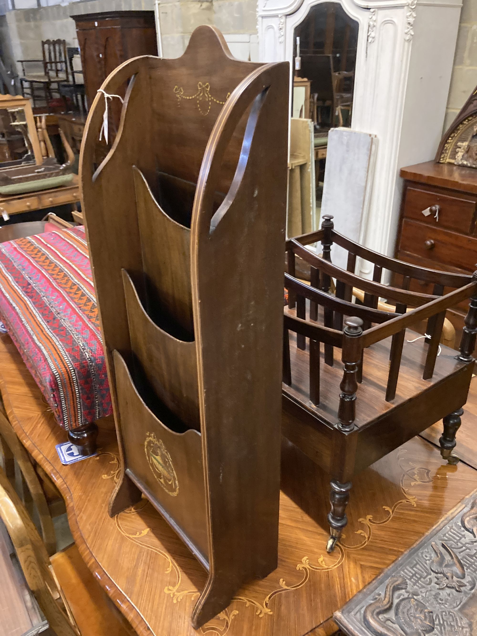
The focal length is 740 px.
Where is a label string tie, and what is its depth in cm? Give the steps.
Pixel: (106, 113)
Edge pixels: (100, 140), (109, 93)
Size in pixels = sqrt((109 - 100)^2 + (140 - 93)^2) = 48 px
Real size ≈ 8.5 cm
Depth = focal length * real size / size in pixels = 740 * 8.5 / 48 = 131.0 cm
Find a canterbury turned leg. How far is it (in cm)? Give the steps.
Pixel: (345, 428)
Edge pixels: (330, 550), (355, 317)
Size in pixels = sqrt((355 - 330)^2 + (550 - 317)^2) = 234 px
Real size ≈ 43.7 cm
Depth = focal length * real size / size in pixels = 740 * 43.7 / 234 = 138.2 cm
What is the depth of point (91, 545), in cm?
151.2
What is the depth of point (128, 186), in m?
1.331
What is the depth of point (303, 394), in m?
1.495
